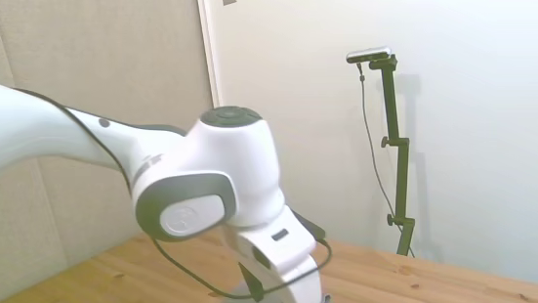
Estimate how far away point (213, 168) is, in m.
0.414
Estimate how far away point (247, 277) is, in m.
0.610
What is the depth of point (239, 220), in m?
0.460
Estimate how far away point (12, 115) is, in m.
0.355
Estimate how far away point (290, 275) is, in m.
0.450
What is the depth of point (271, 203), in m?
0.460
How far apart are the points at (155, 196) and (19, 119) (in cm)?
14.7
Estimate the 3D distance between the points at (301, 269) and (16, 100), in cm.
35.1
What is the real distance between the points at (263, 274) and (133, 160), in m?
0.230
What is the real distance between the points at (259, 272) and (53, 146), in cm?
30.8
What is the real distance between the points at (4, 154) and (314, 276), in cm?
35.5
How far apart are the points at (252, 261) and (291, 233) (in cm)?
10.2
